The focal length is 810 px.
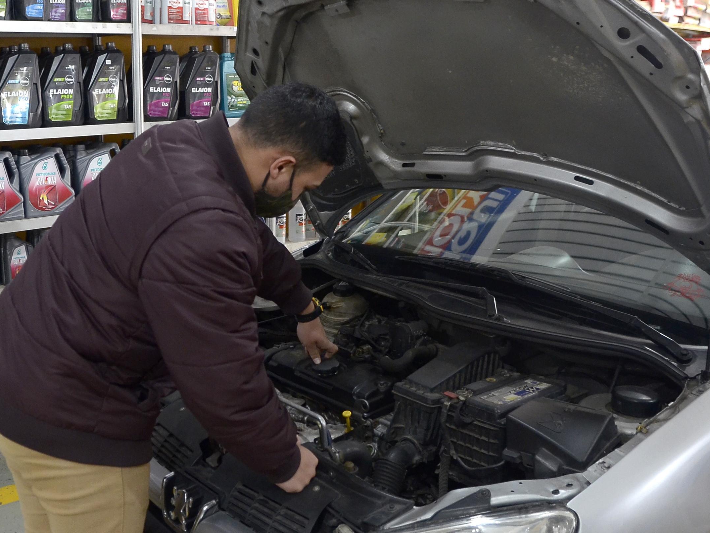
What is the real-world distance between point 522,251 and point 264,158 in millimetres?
1123

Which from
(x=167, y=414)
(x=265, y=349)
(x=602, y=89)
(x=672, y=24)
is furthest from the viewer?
(x=672, y=24)

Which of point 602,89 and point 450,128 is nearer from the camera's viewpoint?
point 602,89

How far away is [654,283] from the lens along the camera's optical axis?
2337 millimetres

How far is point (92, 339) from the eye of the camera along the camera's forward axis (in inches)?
68.2

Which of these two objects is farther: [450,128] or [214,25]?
[214,25]

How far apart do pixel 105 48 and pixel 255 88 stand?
1760mm

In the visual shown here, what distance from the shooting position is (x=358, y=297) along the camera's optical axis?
2806 millimetres

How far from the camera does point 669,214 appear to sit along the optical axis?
2053 mm

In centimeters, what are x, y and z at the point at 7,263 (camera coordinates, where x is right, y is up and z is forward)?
(-168, 1, 385)

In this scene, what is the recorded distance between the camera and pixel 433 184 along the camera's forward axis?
2.57 metres

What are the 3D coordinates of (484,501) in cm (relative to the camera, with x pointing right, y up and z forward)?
(27, -49, 169)

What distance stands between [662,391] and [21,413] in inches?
62.5

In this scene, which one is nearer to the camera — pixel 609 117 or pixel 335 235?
pixel 609 117

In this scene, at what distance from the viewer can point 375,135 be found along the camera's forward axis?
255cm

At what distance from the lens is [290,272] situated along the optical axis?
2.35m

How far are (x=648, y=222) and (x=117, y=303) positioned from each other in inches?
52.4

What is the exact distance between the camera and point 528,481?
5.69 ft

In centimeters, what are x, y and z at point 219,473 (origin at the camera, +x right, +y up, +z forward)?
(-34, -52, 202)

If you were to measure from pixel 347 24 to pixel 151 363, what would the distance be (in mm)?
1060

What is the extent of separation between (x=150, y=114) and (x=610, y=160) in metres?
2.74

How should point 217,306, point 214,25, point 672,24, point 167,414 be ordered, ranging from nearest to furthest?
point 217,306
point 167,414
point 214,25
point 672,24

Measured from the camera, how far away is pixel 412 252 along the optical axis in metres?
2.80
